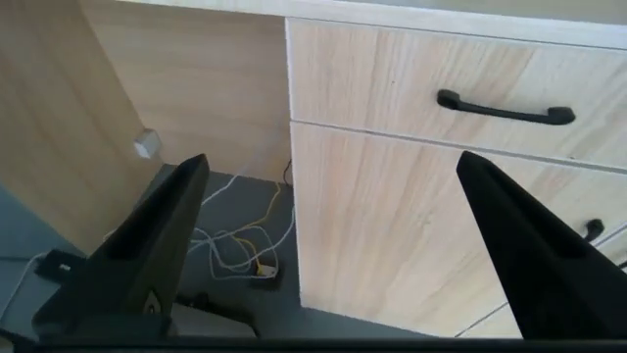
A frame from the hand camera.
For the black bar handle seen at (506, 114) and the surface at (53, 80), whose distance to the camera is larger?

the surface at (53, 80)

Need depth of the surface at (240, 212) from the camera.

1238 mm

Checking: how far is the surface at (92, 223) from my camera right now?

1125 mm

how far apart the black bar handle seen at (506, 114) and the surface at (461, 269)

502 mm

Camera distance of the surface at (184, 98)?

1122 mm

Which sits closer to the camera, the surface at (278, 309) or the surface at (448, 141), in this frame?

the surface at (448, 141)

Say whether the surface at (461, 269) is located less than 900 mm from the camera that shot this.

yes

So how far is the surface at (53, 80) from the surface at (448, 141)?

1051 mm

